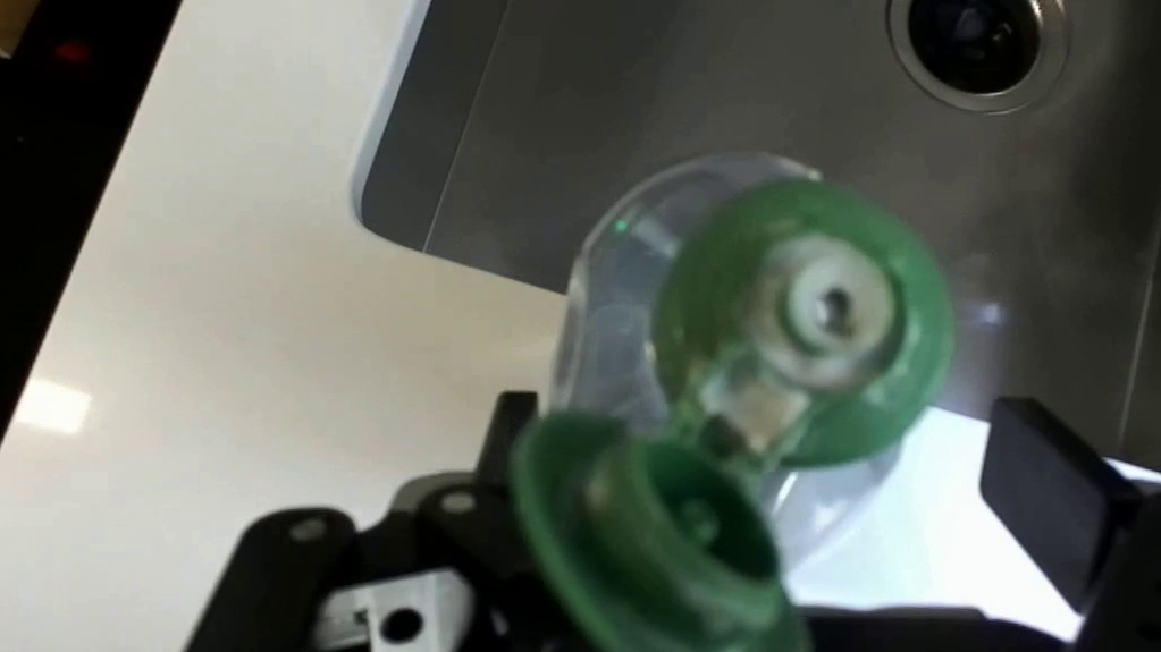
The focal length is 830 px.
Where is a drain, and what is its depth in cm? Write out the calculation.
Pixel: (978, 22)
Edge pixels: (890, 24), (1065, 24)
Span in pixels = 1065 - 890 = 175 px
Physical span ≈ 11.7 cm
Distance = focal length × physical span / span in pixels = 830 × 11.7 / 175 = 55.5 cm
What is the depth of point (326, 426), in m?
0.293
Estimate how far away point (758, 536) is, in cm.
6.6
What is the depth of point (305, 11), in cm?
31.4
